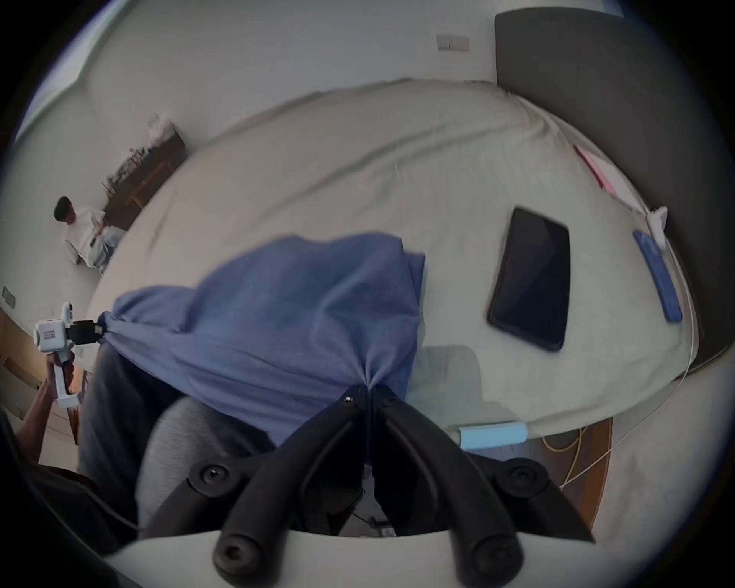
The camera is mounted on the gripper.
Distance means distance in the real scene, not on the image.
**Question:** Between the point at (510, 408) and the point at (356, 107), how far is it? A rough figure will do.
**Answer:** about 815 millimetres

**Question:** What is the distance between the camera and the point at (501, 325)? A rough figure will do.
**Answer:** about 155 millimetres

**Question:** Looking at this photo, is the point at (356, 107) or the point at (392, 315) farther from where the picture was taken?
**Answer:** the point at (356, 107)

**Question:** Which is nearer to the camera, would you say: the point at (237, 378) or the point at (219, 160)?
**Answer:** the point at (237, 378)

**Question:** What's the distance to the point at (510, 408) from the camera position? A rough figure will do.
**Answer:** about 127 millimetres

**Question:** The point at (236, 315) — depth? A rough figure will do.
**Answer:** about 198 millimetres

